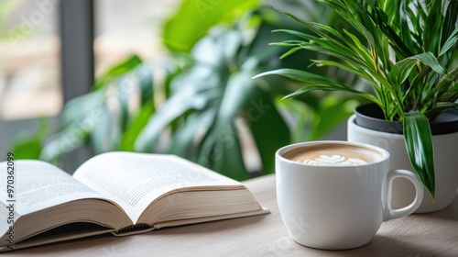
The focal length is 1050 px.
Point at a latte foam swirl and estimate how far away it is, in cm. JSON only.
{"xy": [334, 161], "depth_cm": 83.0}
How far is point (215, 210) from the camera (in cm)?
89.3
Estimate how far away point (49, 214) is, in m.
0.826
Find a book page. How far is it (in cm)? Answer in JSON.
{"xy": [145, 177], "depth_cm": 90.5}
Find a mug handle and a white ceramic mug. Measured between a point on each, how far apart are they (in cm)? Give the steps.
Mug handle: pixel (408, 207), depth ~ 85.0 cm
White ceramic mug: pixel (338, 198), depth ~ 80.7 cm
Offset across the image ~ 6.2 cm
Depth offset = 85.0 - 80.7 = 4.3 cm
Straight-line distance = sqrt(offset across the image**2 + depth offset**2) = sqrt(6.2**2 + 4.3**2) = 7.5 cm
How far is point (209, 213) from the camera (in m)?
0.890
